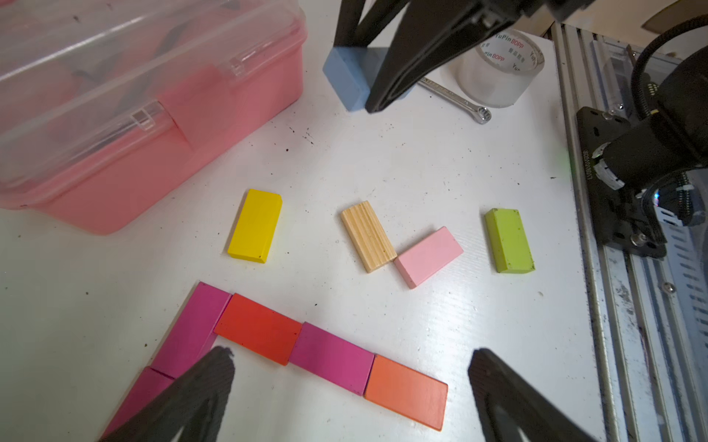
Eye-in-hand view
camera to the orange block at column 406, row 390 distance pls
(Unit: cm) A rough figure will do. The range from the camera to the orange block at column 406, row 390 is 18 centimetres.
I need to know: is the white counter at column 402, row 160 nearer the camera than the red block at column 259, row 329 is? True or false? false
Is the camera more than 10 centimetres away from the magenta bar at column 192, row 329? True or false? true
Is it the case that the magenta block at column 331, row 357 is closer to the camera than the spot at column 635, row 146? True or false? true
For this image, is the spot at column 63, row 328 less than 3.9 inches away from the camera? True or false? false
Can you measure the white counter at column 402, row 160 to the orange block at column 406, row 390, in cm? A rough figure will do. A string stretched from the white counter at column 402, row 160 to the orange block at column 406, row 390 would measure 21 centimetres.
